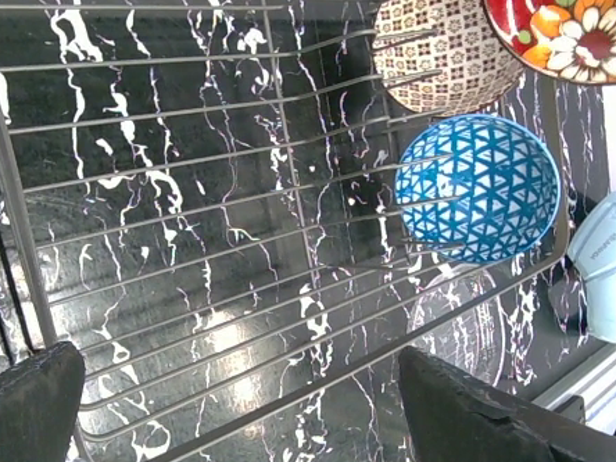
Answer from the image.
**What side-to-side motion aligns the claw with the dish rack seen at column 255, row 315?**
0.5cm to the right

**Say whether the blue bowl seen at column 495, row 169 is less than 57cm from the pincer tips. Reply YES or NO.**
YES

**What is the separation between the fingertips and the red flower-rimmed dish seen at column 588, row 15?**
About 30.5cm

